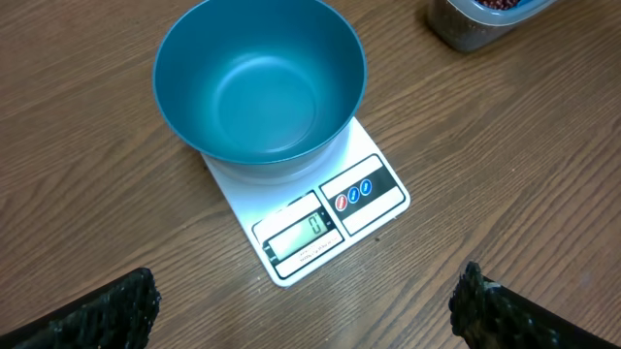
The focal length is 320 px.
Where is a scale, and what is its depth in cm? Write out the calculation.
Position in the image: (309, 209)
Opposite edges: (241, 223), (375, 144)
Size in the image = √((375 - 241)² + (223 - 144)²) = 156 px
True size ≈ 15.2 cm
Distance = focal length · true size / size in the image = 320 · 15.2 / 156 = 31.2 cm
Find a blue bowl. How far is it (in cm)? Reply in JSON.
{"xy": [259, 69], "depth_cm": 31.8}
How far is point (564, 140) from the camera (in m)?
0.351
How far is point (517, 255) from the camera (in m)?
0.306
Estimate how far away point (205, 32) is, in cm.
28.0
